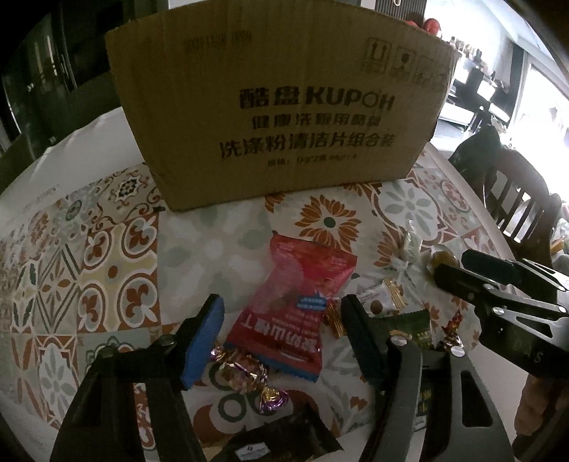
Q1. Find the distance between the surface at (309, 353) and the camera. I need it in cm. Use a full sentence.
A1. The z-distance from the camera to the surface at (309, 353) is 10.6cm.

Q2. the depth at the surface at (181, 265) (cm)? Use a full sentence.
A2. Relative to the camera, the surface at (181, 265) sits at a depth of 14.5cm.

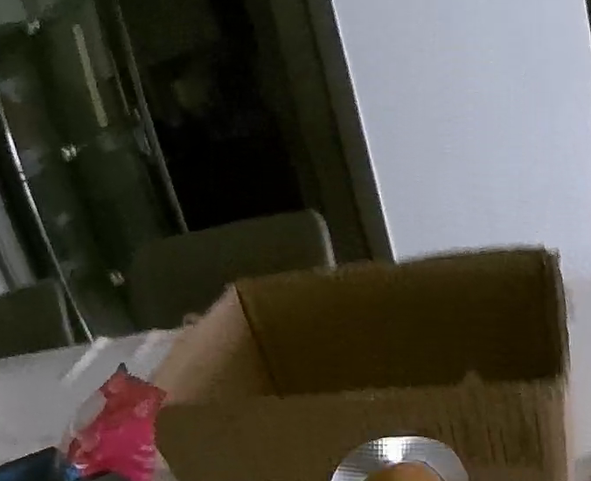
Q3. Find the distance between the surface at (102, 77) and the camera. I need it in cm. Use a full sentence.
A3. The z-distance from the camera to the surface at (102, 77) is 168.1cm.

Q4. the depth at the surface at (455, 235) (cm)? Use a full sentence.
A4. Relative to the camera, the surface at (455, 235) sits at a depth of 138.4cm.

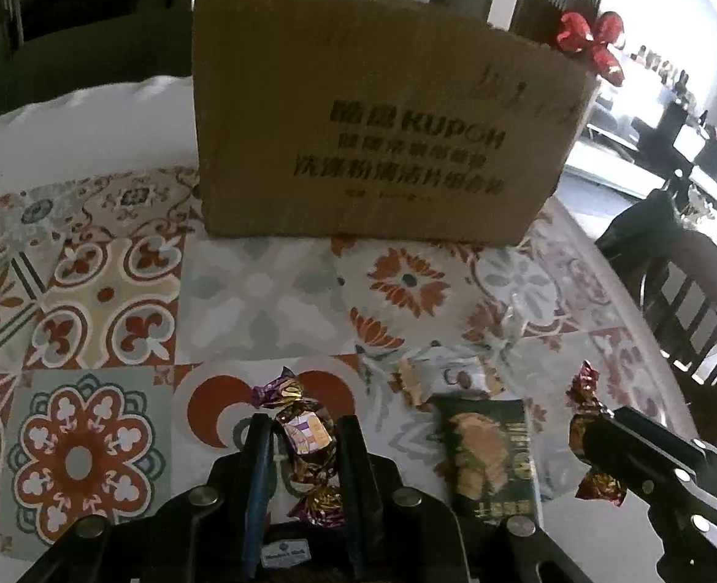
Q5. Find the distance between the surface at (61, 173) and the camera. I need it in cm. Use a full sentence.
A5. The z-distance from the camera to the surface at (61, 173) is 25.2cm.

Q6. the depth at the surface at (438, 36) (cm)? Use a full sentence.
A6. Relative to the camera, the surface at (438, 36) sits at a depth of 14.8cm.

